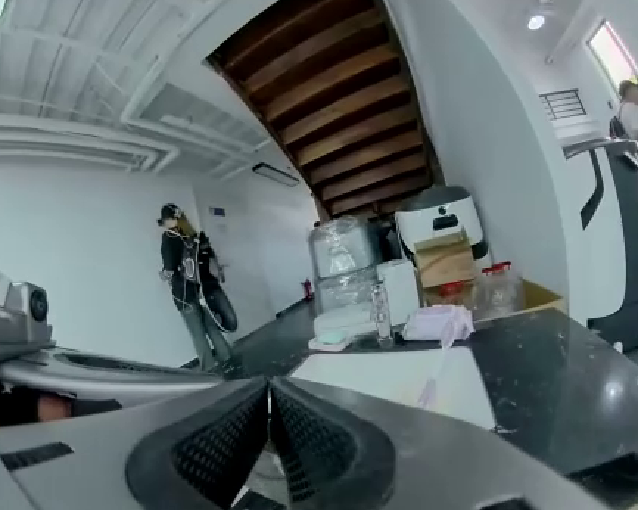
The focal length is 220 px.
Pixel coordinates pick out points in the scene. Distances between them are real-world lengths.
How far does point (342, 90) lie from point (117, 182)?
2326 mm

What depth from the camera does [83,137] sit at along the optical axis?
110.2 centimetres

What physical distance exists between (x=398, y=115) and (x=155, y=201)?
2610 millimetres

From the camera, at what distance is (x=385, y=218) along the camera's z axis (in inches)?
104.41

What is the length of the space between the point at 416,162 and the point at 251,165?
208.6cm

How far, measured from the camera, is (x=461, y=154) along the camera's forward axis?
61.12 inches

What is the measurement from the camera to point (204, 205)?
261.0cm

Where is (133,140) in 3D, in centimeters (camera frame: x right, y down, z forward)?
(-162.5, -108.8, 144.5)

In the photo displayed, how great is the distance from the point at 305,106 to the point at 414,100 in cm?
94.2

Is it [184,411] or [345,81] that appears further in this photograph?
[345,81]

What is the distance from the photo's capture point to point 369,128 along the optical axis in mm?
1951

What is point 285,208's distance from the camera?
4324 mm

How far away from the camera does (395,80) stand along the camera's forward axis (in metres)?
1.598

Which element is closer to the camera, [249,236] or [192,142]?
[192,142]

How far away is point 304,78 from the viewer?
61.81 inches

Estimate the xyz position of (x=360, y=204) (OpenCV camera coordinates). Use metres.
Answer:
(0.509, -0.613, 2.716)

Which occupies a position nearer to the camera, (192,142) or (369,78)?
(369,78)
